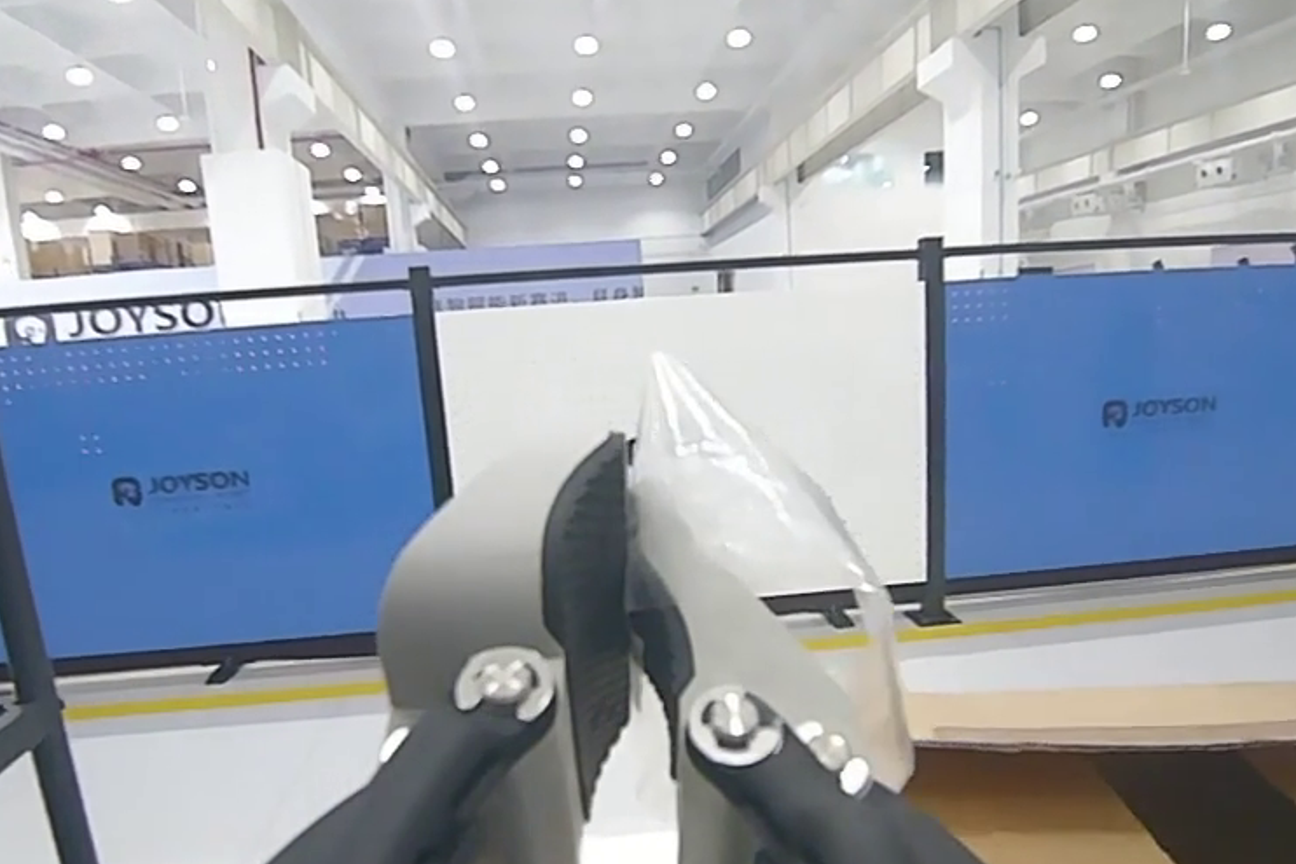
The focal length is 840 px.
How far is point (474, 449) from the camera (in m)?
2.402
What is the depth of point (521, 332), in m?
2.356
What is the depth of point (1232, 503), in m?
2.593
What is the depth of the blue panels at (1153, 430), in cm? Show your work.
True span ≈ 91.2 cm
Edge pixels: (1145, 270), (1160, 563)
Apparent span = √((1160 − 1145)² + (563 − 270)²) = 293 px
Distance from the camera = focal length × true span ÷ apparent span = 840 × 91.2 ÷ 293 = 261.5 cm
